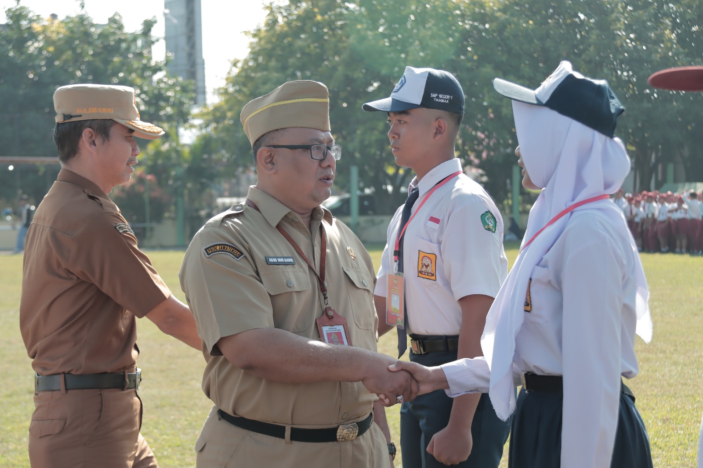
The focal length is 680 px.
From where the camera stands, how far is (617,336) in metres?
2.01

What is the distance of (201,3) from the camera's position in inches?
2061

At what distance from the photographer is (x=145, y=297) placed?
283cm

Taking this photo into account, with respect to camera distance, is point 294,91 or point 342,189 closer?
point 294,91

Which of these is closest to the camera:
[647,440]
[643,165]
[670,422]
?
[647,440]

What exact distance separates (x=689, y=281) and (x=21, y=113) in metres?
35.2

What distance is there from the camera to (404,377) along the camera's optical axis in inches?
96.7

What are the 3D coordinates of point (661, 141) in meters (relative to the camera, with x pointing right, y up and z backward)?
(9.60, 2.88, -21.11)

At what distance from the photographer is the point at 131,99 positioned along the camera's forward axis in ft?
10.3

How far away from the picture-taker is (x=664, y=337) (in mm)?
8258

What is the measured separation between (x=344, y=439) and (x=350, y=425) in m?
0.06

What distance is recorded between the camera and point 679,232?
20781 mm

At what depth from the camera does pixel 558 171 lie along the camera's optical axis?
2.18 meters

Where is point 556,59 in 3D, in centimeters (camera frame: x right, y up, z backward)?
(795, 677, -2645)

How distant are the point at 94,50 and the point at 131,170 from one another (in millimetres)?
39705

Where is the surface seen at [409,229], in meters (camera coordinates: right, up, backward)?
(0.28, 0.02, -3.29)

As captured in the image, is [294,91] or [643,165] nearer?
[294,91]

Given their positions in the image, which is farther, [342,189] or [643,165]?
[342,189]

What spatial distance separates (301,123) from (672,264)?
16.0 metres

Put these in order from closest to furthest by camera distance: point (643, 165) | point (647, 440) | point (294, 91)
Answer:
point (647, 440), point (294, 91), point (643, 165)

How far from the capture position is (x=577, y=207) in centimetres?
212

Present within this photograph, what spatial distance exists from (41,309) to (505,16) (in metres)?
27.9

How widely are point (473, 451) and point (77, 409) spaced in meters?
1.69
